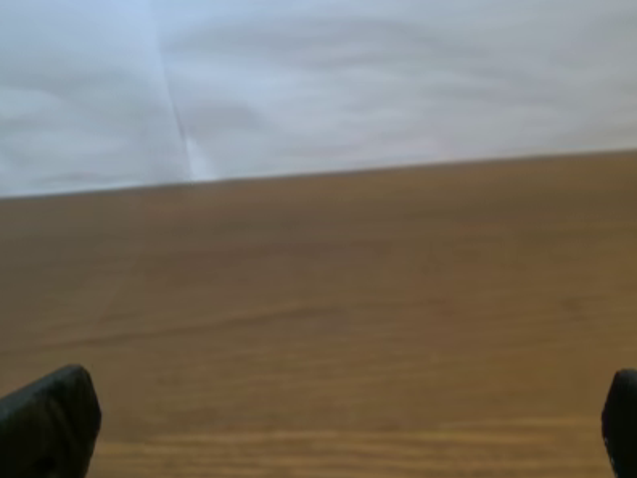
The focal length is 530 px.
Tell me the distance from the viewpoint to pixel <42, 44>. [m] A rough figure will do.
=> 0.60
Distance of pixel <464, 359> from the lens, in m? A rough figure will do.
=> 0.35
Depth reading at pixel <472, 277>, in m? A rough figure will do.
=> 0.43
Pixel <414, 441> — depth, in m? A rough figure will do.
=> 0.30
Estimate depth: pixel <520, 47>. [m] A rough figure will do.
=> 0.56
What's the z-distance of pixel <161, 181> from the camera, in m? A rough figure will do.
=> 0.67
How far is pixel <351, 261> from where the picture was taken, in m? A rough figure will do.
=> 0.47
